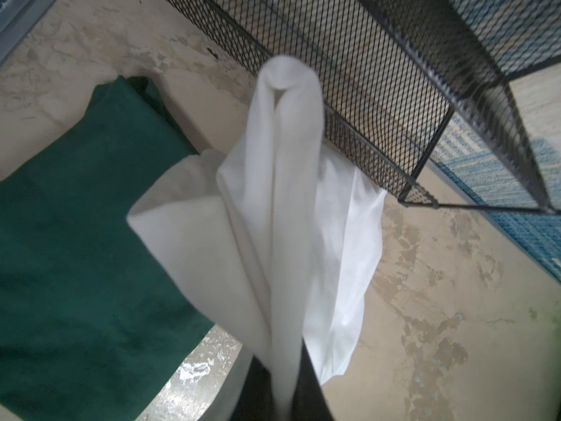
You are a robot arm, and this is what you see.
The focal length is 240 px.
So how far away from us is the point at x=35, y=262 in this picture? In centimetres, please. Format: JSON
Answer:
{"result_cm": 19.3}
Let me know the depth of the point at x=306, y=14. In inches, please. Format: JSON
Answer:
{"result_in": 10.4}
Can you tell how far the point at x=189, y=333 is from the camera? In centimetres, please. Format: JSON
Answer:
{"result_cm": 22.9}
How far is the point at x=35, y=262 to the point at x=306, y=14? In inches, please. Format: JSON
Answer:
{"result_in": 13.6}
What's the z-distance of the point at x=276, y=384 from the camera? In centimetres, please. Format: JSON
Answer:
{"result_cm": 6.8}
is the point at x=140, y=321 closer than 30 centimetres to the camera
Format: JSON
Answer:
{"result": true}
